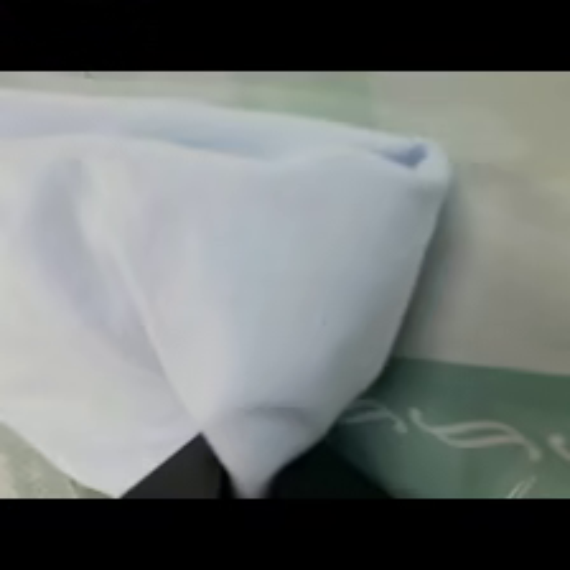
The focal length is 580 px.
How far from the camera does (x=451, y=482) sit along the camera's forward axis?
15.4 centimetres

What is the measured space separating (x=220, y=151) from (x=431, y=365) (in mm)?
85

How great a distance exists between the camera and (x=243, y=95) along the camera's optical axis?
0.16 m

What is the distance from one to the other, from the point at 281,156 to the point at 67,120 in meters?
0.09

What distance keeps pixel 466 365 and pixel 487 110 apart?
0.190 feet

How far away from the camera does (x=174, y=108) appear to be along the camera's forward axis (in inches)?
7.11

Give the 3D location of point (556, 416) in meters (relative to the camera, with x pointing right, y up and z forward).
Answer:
(0.068, -0.022, 0.128)

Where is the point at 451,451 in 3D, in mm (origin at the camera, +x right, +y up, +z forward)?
(53, -35, 151)

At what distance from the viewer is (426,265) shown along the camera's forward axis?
5.54 inches

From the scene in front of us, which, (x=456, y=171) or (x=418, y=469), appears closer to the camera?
(x=456, y=171)

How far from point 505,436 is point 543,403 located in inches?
0.55

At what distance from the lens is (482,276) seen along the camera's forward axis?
12.8 cm

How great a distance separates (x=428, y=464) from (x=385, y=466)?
0.048 feet

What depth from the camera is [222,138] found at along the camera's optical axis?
170 millimetres

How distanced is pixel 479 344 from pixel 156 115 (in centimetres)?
12.0

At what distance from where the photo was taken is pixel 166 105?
0.601 ft

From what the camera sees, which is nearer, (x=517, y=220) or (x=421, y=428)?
(x=517, y=220)

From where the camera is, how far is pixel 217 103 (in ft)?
0.55

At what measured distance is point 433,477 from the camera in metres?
0.16

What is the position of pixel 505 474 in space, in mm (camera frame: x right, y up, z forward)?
(63, -38, 142)
